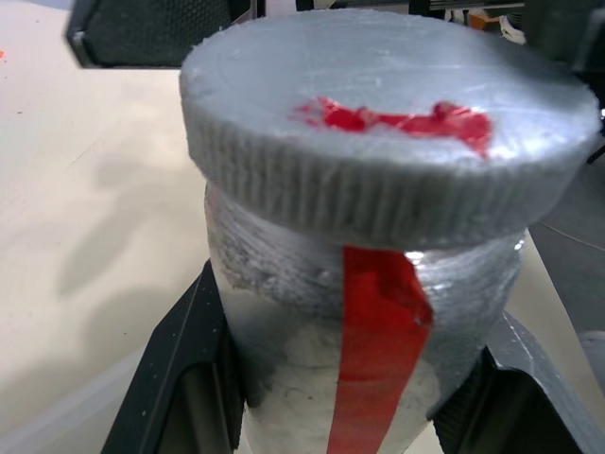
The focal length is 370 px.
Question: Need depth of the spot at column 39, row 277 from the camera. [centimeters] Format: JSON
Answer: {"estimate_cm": 22.8}

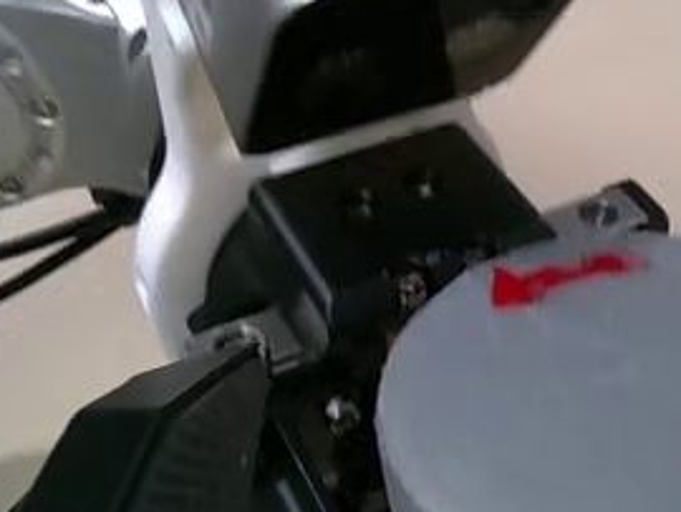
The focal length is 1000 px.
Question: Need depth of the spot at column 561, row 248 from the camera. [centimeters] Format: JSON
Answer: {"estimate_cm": 10.4}

